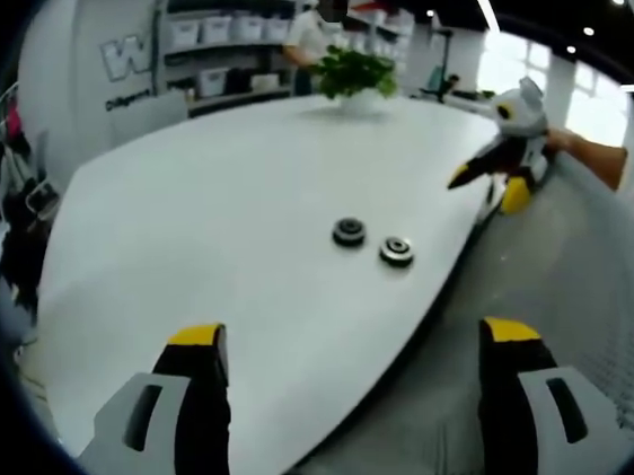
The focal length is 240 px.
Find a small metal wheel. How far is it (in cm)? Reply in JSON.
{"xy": [396, 252], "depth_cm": 27.5}
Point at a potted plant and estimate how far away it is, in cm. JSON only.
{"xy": [355, 77], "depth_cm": 80.5}
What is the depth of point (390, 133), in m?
0.76
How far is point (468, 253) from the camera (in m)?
0.34
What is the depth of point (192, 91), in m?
1.66
